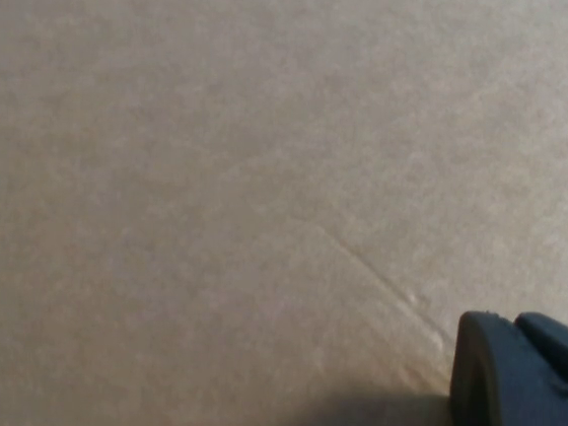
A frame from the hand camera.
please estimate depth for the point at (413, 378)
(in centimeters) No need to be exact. 12
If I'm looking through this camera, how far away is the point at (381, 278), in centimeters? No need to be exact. 14
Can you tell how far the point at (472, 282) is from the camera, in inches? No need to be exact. 5
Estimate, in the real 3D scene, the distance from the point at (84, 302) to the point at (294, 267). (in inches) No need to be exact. 2
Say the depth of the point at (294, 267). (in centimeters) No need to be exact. 14
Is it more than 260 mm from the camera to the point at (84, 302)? no
